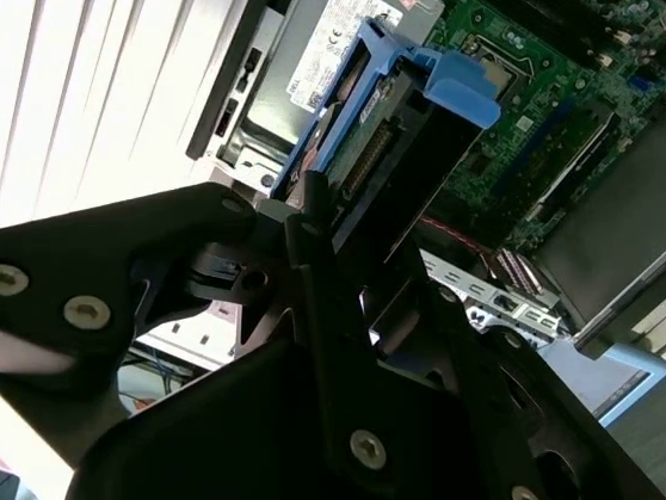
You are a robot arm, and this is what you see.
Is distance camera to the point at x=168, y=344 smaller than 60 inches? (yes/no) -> yes
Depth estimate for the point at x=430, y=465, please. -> Looks like 76 millimeters.
